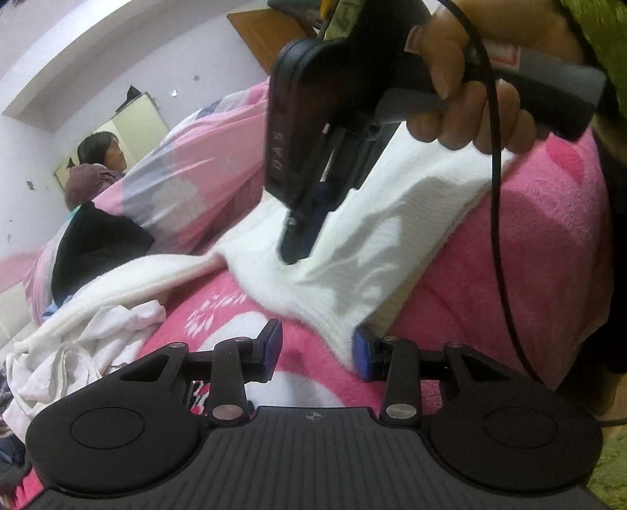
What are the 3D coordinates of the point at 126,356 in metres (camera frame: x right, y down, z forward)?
(-0.232, 0.121, 0.290)

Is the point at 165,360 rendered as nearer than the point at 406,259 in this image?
Yes

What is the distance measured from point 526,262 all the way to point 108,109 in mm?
3144

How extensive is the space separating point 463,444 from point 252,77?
2938 millimetres

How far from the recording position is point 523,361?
0.109m

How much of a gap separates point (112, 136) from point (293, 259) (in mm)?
1218

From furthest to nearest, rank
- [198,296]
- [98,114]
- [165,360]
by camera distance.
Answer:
1. [98,114]
2. [198,296]
3. [165,360]

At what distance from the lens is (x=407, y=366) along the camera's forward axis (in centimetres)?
8.6

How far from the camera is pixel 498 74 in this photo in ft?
0.317

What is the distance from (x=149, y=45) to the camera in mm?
1929

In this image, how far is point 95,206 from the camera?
0.547 metres

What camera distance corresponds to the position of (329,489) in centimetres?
3.8

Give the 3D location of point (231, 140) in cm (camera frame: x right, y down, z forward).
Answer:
(-19.8, -27.4, 62.9)

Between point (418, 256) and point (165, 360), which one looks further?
point (418, 256)

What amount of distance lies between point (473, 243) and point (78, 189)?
1.166 meters

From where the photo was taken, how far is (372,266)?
17.4cm

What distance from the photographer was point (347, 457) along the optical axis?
4.6cm

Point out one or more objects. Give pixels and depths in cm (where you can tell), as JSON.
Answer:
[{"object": "crumpled white cloth", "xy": [98, 341], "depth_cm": 29.8}, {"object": "quilt", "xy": [204, 157], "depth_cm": 60.7}, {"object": "pink blanket", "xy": [529, 267], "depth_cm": 13.6}, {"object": "white garment", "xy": [376, 243]}]
